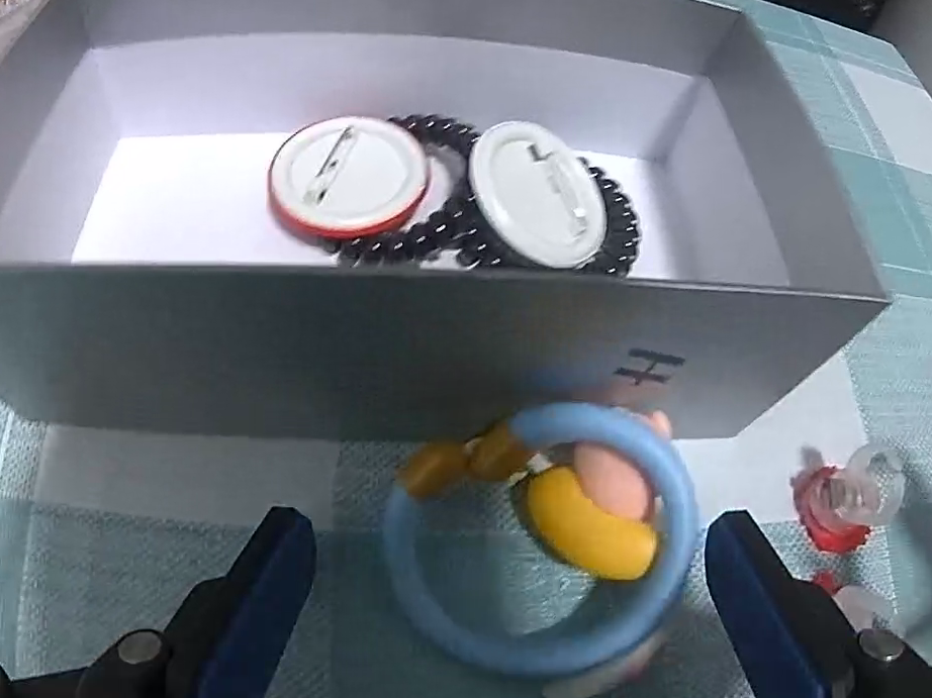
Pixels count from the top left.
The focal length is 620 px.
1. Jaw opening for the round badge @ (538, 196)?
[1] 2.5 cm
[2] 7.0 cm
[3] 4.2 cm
3
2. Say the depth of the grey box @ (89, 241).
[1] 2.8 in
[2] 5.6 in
2
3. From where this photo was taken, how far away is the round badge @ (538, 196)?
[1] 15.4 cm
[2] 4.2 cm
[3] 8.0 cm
1
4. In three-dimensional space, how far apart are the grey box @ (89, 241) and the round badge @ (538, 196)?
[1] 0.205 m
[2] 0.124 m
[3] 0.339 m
2
